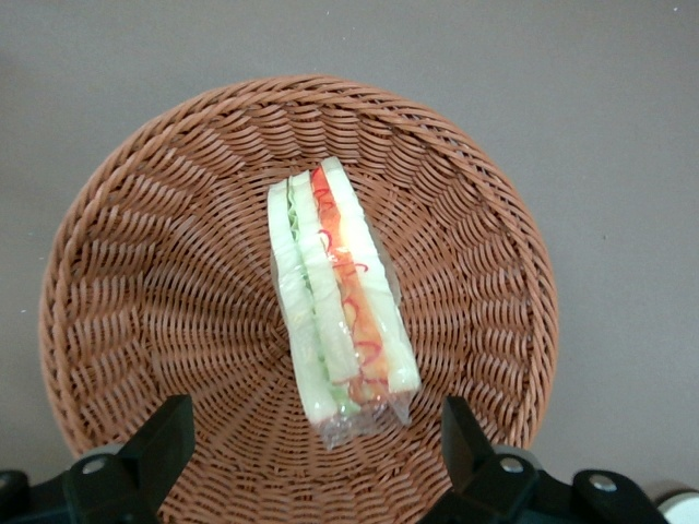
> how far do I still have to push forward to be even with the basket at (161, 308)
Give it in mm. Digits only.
117
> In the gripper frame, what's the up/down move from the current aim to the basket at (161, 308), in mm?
up by 6
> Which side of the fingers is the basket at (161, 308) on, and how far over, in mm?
left by 113
